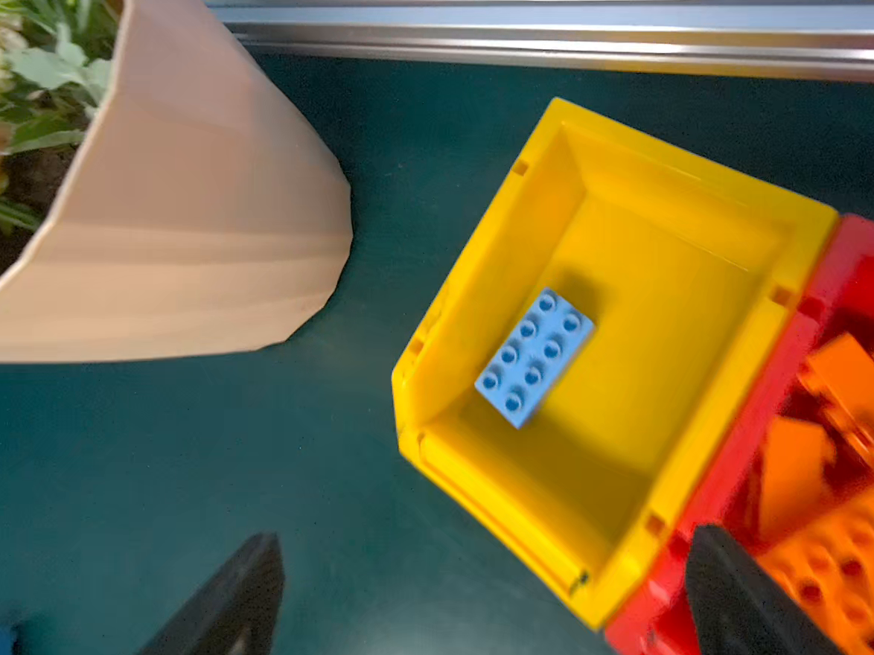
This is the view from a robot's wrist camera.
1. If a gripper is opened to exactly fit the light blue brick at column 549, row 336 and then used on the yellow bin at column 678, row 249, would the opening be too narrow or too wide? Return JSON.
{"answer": "too narrow"}
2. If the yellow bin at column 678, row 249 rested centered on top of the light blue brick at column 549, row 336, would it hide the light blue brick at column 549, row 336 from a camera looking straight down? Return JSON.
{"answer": "yes"}
